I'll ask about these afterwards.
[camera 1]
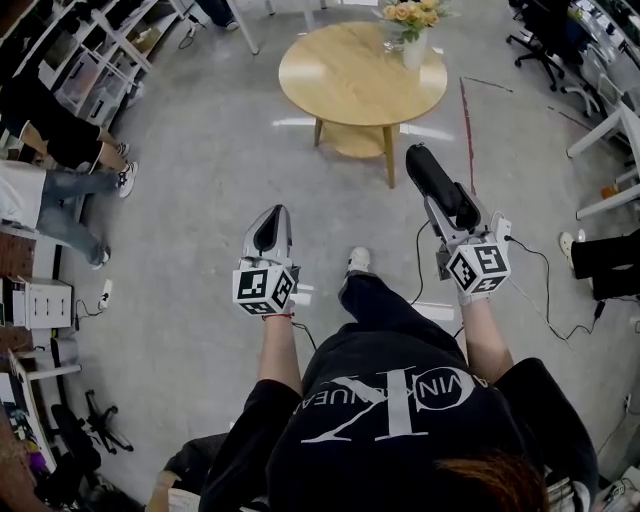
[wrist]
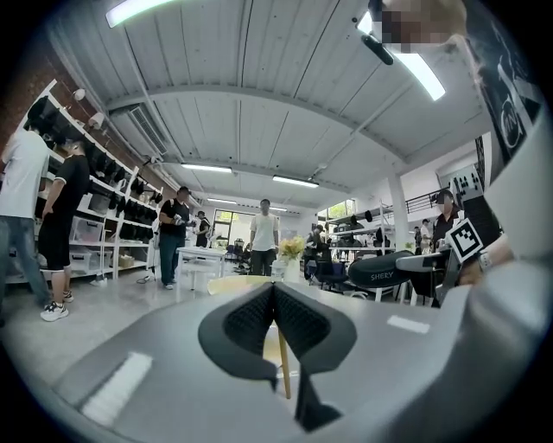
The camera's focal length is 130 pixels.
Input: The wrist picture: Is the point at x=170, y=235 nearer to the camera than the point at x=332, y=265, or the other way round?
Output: the point at x=170, y=235
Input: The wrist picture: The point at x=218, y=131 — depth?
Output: 2.22 m
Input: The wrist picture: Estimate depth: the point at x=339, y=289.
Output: 2.74 m
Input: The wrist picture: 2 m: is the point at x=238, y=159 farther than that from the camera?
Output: yep
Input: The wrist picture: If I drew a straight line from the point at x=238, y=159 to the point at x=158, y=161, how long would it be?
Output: 2.15 m
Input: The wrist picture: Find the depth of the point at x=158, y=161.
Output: 2.53 m
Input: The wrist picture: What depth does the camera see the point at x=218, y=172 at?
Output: 3.77 m
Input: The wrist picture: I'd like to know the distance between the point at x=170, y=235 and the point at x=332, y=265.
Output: 3.33 m
